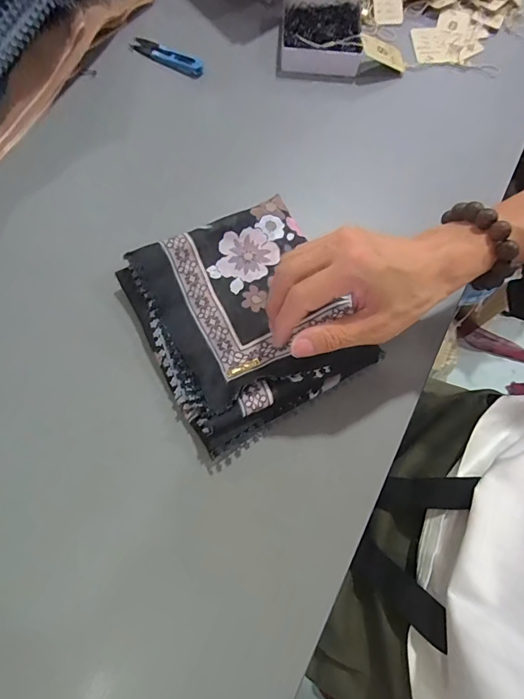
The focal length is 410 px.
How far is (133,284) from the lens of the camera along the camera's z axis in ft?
1.226

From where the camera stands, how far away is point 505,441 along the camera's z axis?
426mm

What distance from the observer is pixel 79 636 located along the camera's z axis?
0.317 metres

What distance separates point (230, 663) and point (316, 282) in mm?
313

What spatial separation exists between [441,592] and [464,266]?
28.6cm

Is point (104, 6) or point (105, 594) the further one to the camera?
point (104, 6)

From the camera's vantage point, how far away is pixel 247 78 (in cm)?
50.9

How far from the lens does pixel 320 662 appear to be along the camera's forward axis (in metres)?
0.436

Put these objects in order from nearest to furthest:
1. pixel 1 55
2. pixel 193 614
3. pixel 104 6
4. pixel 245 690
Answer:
1. pixel 245 690
2. pixel 193 614
3. pixel 1 55
4. pixel 104 6

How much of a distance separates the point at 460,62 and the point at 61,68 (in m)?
0.500

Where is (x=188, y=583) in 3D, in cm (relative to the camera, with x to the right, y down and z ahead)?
(-6.7, 21.2, 36.9)

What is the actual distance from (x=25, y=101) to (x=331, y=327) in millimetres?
441

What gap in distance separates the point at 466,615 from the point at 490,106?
0.594 metres

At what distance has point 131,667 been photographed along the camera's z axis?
31.3 centimetres

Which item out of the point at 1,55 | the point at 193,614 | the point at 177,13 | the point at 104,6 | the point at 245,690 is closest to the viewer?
the point at 245,690

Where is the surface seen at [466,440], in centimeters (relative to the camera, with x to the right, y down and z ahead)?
(21.6, 9.7, 43.2)

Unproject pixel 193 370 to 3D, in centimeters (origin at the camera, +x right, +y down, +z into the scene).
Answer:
(-5.8, 1.8, 34.9)

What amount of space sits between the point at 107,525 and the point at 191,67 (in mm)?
528

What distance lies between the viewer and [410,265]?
28.3 cm

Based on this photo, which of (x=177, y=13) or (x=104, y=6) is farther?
(x=177, y=13)

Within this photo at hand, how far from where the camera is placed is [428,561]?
38.6 centimetres

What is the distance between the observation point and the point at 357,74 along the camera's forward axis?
507 mm
